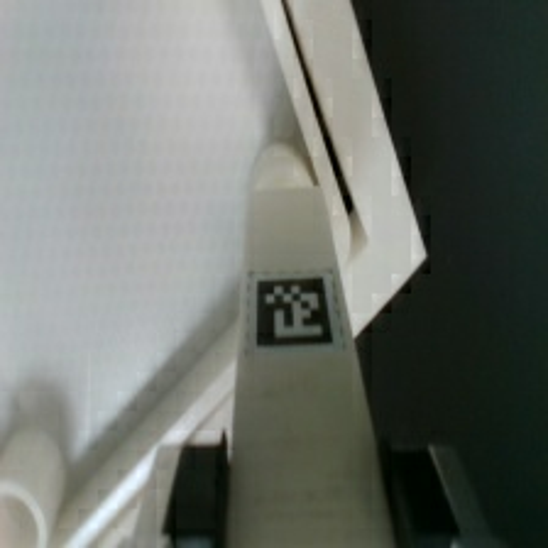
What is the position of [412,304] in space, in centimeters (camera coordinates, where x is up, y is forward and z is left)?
(-1.1, 21.7, -7.5)

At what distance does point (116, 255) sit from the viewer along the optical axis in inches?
7.70

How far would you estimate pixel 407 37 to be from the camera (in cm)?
18.6

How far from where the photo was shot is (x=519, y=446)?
243 millimetres

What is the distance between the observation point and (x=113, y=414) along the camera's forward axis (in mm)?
214

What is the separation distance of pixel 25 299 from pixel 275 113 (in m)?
0.137

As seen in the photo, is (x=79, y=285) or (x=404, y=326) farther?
(x=404, y=326)

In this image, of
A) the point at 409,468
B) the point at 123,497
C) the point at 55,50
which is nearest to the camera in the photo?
the point at 409,468

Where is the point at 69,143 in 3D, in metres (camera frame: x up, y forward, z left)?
(0.034, 0.183, 0.098)

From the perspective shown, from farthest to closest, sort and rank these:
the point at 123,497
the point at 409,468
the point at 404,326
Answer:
the point at 404,326 > the point at 123,497 > the point at 409,468

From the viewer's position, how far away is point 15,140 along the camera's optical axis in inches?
7.13

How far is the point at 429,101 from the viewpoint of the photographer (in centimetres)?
19.3

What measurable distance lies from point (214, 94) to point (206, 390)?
79 mm

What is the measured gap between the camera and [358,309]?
0.182m

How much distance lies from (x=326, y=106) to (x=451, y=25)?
7.2 cm

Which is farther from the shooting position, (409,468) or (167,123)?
(167,123)

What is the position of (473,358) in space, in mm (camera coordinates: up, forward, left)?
(-29, 227, -114)

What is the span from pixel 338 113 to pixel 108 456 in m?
0.165

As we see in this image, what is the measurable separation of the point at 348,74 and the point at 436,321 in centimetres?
10.7

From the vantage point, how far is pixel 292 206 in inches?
5.39

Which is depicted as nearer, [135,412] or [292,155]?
[292,155]

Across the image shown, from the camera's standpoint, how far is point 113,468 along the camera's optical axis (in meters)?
0.209
